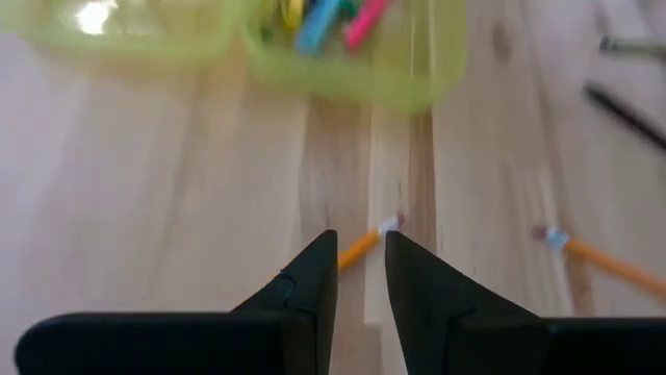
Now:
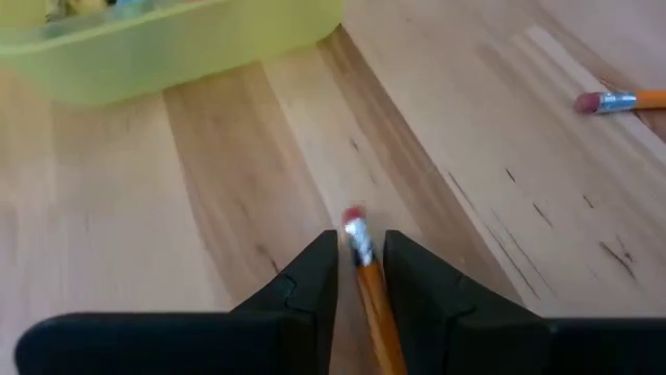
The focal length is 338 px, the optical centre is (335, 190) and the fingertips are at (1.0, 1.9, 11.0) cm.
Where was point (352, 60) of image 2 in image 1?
[425, 133]
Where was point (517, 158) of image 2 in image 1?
[482, 241]
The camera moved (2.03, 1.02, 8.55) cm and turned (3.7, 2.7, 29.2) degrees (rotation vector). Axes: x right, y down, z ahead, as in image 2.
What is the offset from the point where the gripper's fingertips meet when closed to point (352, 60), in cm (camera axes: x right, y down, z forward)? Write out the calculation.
Same point in image 1: (425, 133)
Lens distortion: small
Without the rotation = (425, 133) rotated by (-3.7, -2.7, -29.2) degrees = (375, 123)
Disparity in y = 123 - 60 = 63 px
Pixels from centre = 123 - 190 = -67 px
Depth = (focal length * move down - pixels from centre * move ahead) / disparity = (338 * 1.02 - (-67) * 8.55) / 63 = (344.76 - (-572.85)) / 63 = 917.61 / 63 = 14.6 cm
Right of the camera = (x - centre x) * depth / focal length = (352 - 335) * 14.6 / 338 = 0.7 cm
Down from the camera = (y - centre y) * depth / focal length = (60 - 190) * 14.6 / 338 = -5.6 cm
Offset = (right, down, depth) - fingertips = (0.7, -5.6, 14.6) - (1.0, 1.9, 11.0) = (-0.3, -7.5, 3.6) cm
Between the fingers? no
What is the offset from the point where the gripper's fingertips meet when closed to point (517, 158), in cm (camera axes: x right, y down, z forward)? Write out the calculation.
Same point in image 1: (482, 241)
Lens distortion: small
Without the rotation = (482, 241) rotated by (-3.7, -2.7, -29.2) degrees = (476, 188)
Disparity in x = 476 - 517 = -41 px
Pixels from centre = 476 - 335 = 141 px
Depth = (focal length * move right - pixels from centre * move ahead) / disparity = (338 * 2.03 - 141 * 8.55) / (-41) = (686.14 - 1205.55) / (-41) = -519.41 / (-41) = 12.7 cm
Right of the camera = (x - centre x) * depth / focal length = (517 - 335) * 12.7 / 338 = 6.8 cm
Down from the camera = (y - centre y) * depth / focal length = (158 - 190) * 12.7 / 338 = -1.2 cm
Offset = (right, down, depth) - fingertips = (6.8, -1.2, 12.7) - (1.0, 1.9, 11.0) = (5.8, -3.1, 1.7) cm
Between the fingers? no
